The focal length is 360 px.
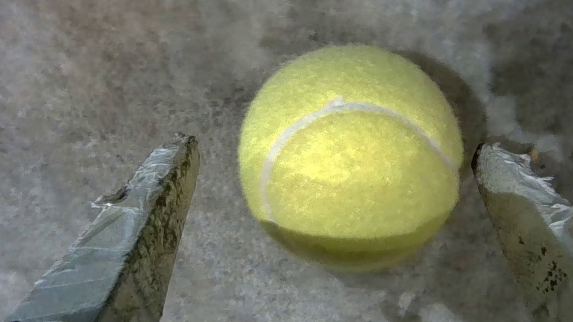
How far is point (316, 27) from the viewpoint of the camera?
5.23 inches

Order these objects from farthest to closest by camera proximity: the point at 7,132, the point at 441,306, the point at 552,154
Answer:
the point at 7,132, the point at 441,306, the point at 552,154

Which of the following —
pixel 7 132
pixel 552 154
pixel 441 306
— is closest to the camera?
pixel 552 154

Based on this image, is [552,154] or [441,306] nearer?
[552,154]

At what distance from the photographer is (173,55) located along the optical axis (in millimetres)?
147

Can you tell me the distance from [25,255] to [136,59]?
0.396 feet

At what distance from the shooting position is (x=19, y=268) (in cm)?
19.3

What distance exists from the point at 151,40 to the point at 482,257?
15.7 cm

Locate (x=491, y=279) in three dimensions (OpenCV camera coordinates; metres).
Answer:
(0.084, 0.049, 0.143)

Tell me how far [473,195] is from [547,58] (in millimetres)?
54

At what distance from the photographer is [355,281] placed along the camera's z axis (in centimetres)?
15.6

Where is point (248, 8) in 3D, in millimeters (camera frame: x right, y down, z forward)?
(-14, -55, 136)

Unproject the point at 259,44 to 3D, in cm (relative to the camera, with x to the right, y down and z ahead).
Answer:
(-1.0, -4.3, 13.9)

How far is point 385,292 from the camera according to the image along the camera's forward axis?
0.15 m

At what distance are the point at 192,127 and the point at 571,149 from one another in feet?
0.47

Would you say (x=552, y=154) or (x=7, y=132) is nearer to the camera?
(x=552, y=154)

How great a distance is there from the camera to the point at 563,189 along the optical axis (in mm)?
130

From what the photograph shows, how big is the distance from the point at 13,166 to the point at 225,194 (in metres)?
0.10

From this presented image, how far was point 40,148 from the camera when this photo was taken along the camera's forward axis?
0.559ft

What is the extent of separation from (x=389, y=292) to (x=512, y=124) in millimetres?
84

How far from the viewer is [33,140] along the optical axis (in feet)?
0.56

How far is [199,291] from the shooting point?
174mm
